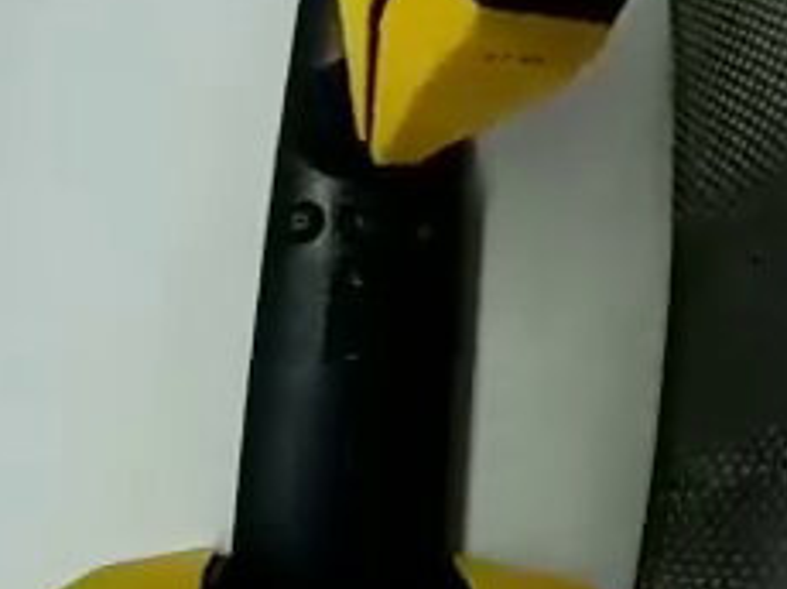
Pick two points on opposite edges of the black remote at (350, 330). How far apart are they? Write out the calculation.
True size ~ 3.8 cm
Endpoints: (258, 321), (458, 341)
Size in the image = sqrt((458 - 258)**2 + (341 - 321)**2) = 201 px
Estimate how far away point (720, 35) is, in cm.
16.1
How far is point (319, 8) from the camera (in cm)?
15.6
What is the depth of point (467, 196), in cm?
15.2
